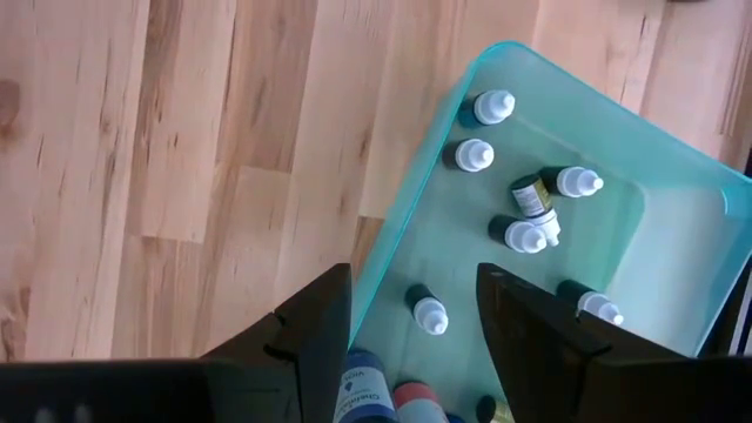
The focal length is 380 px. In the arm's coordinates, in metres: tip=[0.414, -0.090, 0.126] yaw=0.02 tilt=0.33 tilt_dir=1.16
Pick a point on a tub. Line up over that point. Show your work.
Tub: at (411, 235)
Where the gripper would land: (369, 230)
Gap right in the picture ≈ 0.027 m
Gap up in the picture ≈ -0.004 m
Picture right, in the arm's axes = (cos(yaw), sin(yaw)) = (cos(0.02), sin(0.02)) = (1.000, 0.020)
Picture up, in the arm's axes = (-sin(yaw), cos(yaw)) = (-0.020, 1.000)
Move = gap right × picture right + gap up × picture up = 0.027 × (1.000, 0.020) + (-0.004) × (-0.020, 1.000) = (0.027, -0.003) m
Goal = tip + move = (0.414, -0.090) + (0.027, -0.003) = (0.441, -0.093) m
Length of the move = √(0.027² + (-0.003)²) = 0.027 m
Already lined up (within 0.02 m)? 0.027 ≥ 0.02, so no
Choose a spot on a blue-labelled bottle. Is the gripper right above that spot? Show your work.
Blue-labelled bottle: at (358, 394)
Where the gripper would land: (369, 230)
Gap right in the picture ≈ -0.011 m
Gap up in the picture ≈ -0.084 m
Picture right, in the arm's axes = (cos(yaw), sin(yaw)) = (cos(0.02), sin(0.02)) = (1.000, 0.020)
Picture up, in the arm's axes = (-sin(yaw), cos(yaw)) = (-0.020, 1.000)
Move = gap right × picture right + gap up × picture up = -0.011 × (1.000, 0.020) + (-0.084) × (-0.020, 1.000) = (-0.009, -0.084) m
Goal = tip + move = (0.414, -0.090) + (-0.009, -0.084) = (0.405, -0.174) m
Length of the move = √((-0.009)² + (-0.084)²) = 0.084 m
Lined up (within 0.02 m)? 0.084 ≥ 0.02, so no
